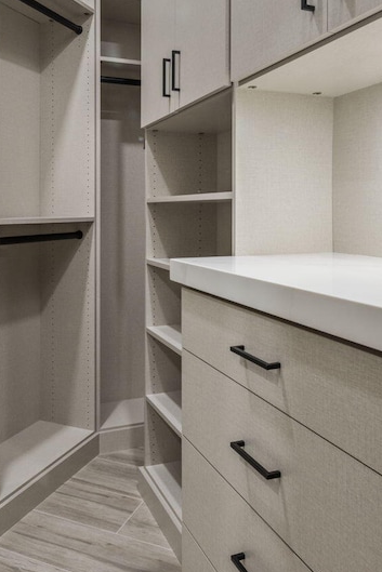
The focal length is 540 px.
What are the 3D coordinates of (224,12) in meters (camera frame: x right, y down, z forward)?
(0.09, -0.74, 1.37)

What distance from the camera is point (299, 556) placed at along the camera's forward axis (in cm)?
86

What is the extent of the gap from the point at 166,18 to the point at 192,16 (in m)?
0.25

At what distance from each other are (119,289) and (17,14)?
141 cm

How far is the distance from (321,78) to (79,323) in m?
1.61

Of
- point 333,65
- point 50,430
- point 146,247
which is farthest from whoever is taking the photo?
point 50,430

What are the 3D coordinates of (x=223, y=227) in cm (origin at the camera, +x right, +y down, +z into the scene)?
(13, -25, 223)

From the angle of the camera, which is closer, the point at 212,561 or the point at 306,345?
the point at 306,345

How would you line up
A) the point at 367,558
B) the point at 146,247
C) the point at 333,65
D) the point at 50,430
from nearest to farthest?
the point at 367,558 → the point at 333,65 → the point at 146,247 → the point at 50,430

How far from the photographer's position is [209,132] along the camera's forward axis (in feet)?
7.30

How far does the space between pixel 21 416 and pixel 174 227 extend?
44.8 inches

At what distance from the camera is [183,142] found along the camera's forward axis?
2.21 m

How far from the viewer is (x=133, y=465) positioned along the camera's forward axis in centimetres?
249

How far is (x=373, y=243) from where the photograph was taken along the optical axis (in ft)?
4.66

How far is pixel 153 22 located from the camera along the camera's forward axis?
191cm

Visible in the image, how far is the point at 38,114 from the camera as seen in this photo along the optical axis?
7.97 feet

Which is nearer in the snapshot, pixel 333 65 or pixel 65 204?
pixel 333 65

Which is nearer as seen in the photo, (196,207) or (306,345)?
(306,345)

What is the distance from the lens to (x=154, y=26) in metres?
1.90

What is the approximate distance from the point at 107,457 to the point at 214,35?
1.90 meters

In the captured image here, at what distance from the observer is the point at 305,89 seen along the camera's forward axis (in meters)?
1.42

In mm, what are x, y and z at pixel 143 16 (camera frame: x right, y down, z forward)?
(-191, -1083, 2020)

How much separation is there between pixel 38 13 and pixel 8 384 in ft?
5.44
